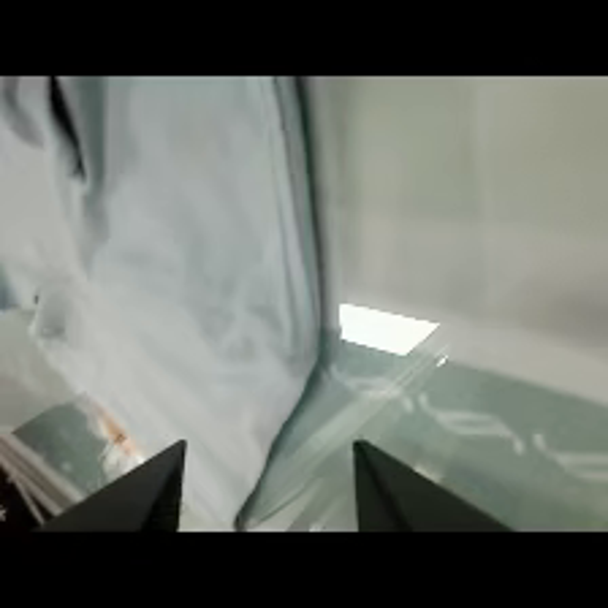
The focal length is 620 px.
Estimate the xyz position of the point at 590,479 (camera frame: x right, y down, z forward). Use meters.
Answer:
(0.082, 0.036, 0.158)

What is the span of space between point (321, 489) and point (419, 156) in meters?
0.158

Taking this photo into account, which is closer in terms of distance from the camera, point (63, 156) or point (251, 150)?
point (251, 150)

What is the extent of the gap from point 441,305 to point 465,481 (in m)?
0.063

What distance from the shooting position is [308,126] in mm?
163

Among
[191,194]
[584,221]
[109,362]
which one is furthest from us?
[109,362]

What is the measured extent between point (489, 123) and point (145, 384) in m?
0.249

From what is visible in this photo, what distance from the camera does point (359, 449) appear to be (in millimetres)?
188

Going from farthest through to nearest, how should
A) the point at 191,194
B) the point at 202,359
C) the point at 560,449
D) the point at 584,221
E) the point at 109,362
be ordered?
1. the point at 109,362
2. the point at 202,359
3. the point at 191,194
4. the point at 560,449
5. the point at 584,221

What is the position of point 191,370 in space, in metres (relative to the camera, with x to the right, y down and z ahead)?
(-0.034, 0.015, 0.290)

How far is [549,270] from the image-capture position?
13.6 centimetres

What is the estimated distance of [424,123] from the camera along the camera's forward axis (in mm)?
139

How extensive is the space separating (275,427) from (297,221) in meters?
0.105

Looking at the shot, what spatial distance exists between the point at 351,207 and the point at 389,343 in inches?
1.69

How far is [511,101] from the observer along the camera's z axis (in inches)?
4.84

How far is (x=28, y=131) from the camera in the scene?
0.270 meters

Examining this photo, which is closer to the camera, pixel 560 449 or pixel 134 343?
pixel 560 449

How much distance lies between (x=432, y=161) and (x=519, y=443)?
80mm

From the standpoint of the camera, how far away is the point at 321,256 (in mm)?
186

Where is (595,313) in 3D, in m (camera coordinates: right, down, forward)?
(0.071, -0.005, 0.133)

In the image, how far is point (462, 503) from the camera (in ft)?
0.481

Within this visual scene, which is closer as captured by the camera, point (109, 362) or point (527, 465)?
point (527, 465)

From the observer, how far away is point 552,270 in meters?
0.135
